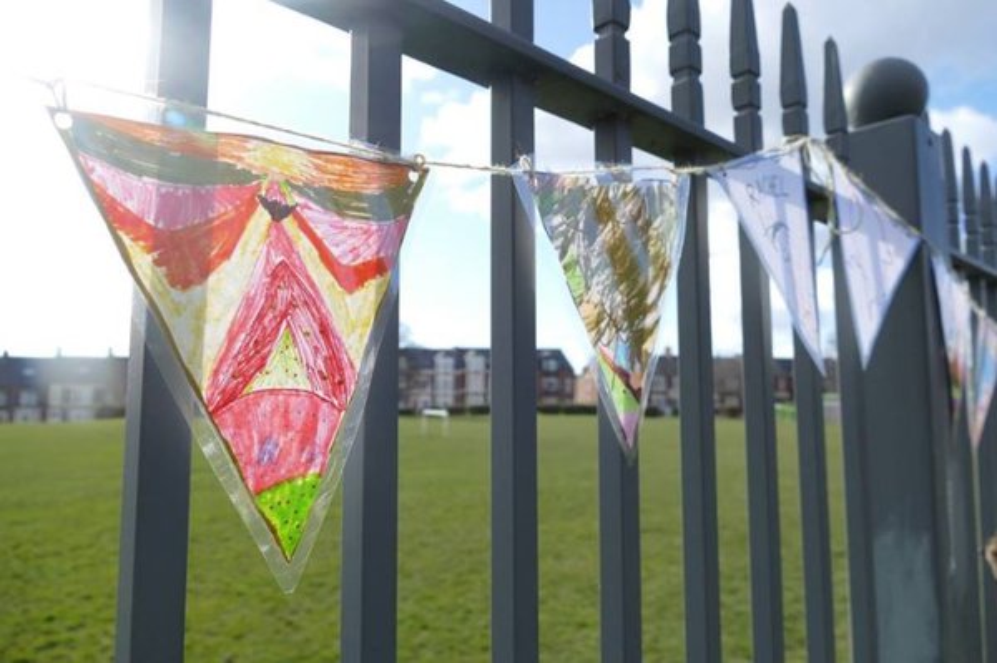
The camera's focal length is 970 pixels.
Q: Is the metal sphere finial at (886, 92)'s width bigger than 20 centimetres?
A: No
Q: Report the longest visible dimension of the triangular bunting flag at (258, 296). (Unit: centimetres) Roughly is fine. Just the number.
A: 26
Q: Whats the length of the pointed railing finial at (951, 193)
(Unit: centimetres) Roughly is fine. Just the number.
A: 17
Q: Distance from camera: which is greater, the triangular bunting flag at (258, 296) or the metal sphere finial at (886, 92)?
A: metal sphere finial
Q: How much is the distance from the pointed railing finial at (951, 193) to the metal sphere finial at (886, 92), in centimetres? Roughly is fine. Just the number.
A: 26
